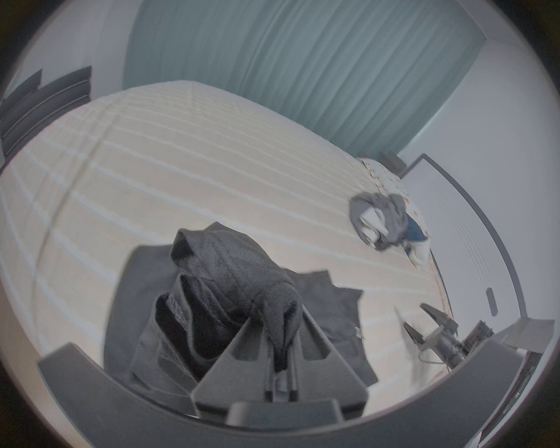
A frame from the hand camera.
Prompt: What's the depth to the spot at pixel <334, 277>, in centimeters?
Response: About 29.3 cm

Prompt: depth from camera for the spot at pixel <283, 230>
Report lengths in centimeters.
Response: About 30.6 cm

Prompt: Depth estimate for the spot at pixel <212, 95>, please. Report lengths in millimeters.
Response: About 681 mm

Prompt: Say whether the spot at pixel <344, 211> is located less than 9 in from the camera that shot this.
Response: No

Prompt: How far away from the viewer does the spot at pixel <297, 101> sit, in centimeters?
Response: About 112.1 cm

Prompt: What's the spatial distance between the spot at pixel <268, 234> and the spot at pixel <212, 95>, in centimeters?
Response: About 94.9 cm

